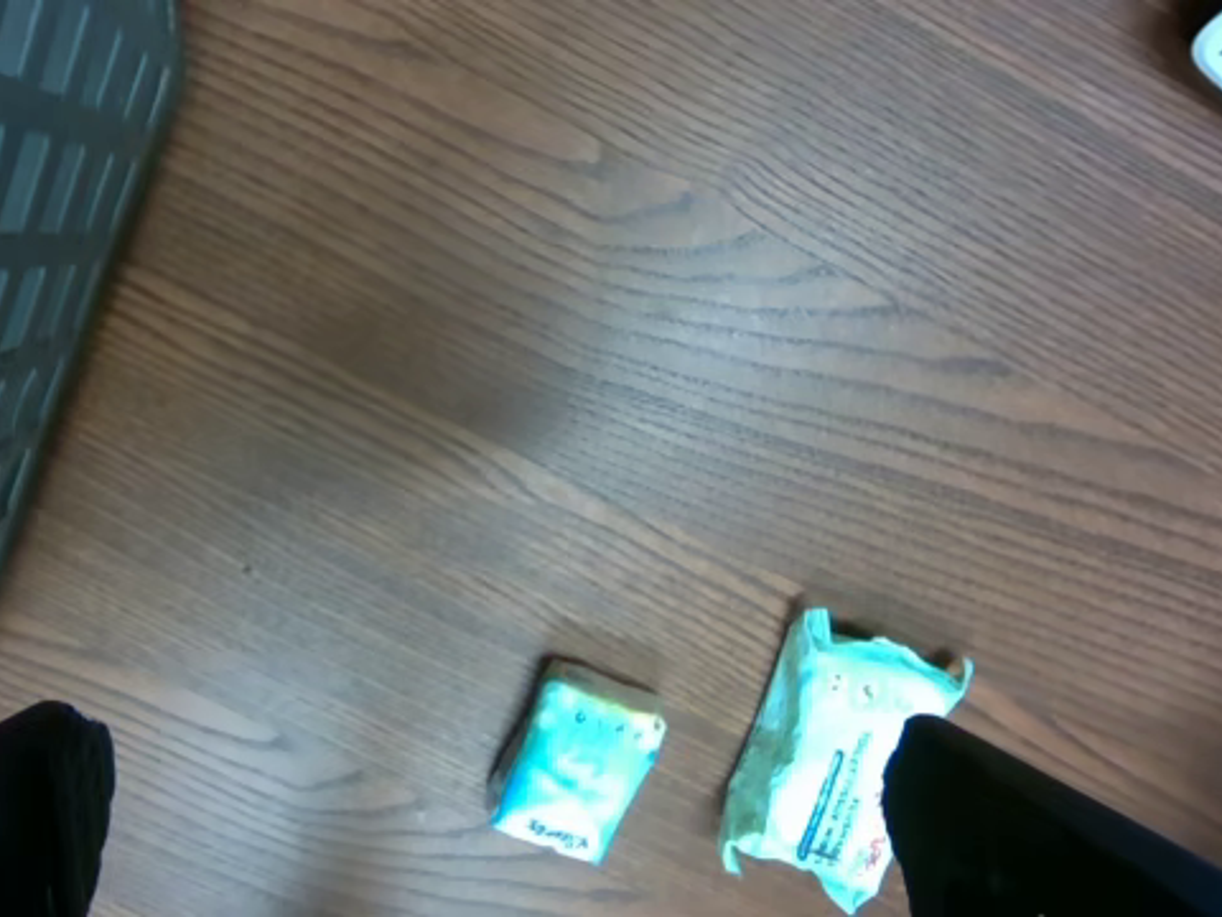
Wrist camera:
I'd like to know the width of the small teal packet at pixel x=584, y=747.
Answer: approx. 5.5 cm
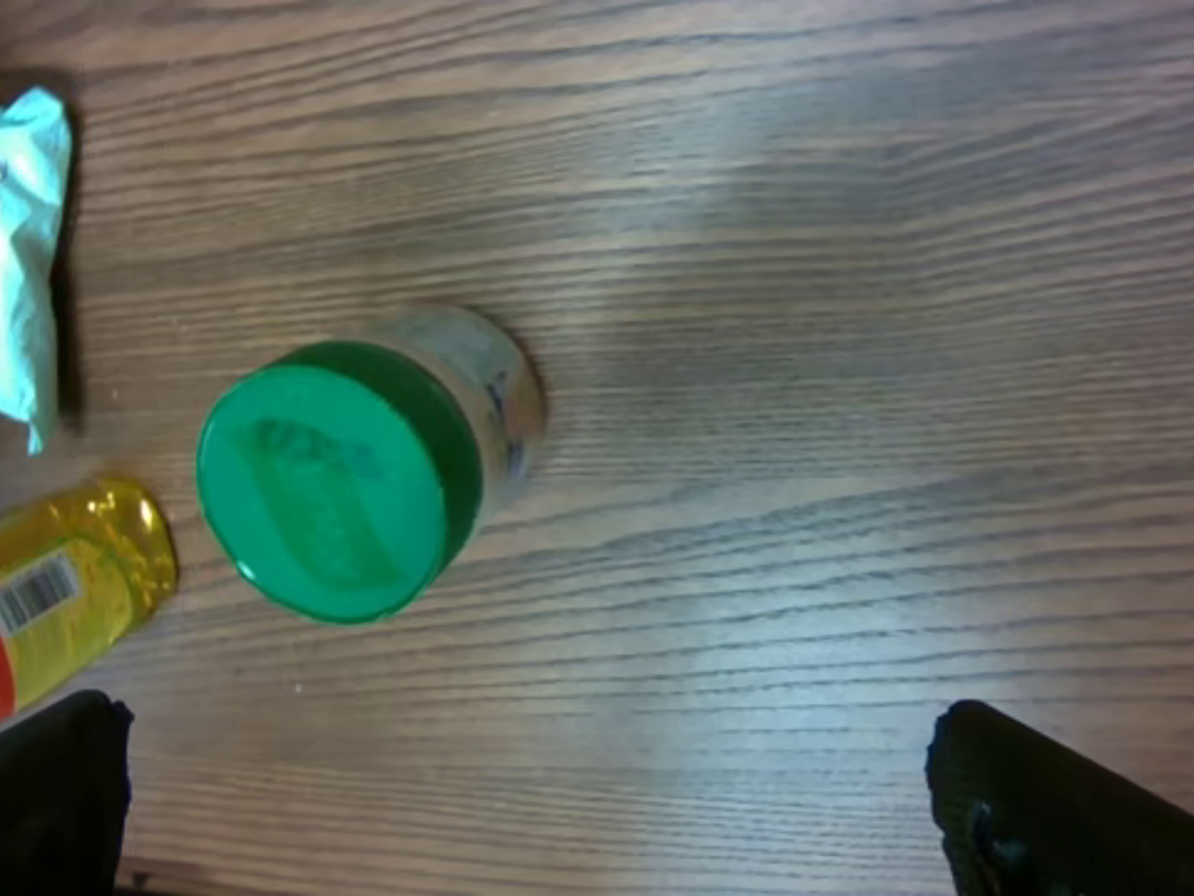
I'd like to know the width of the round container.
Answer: approx. 5.8 cm
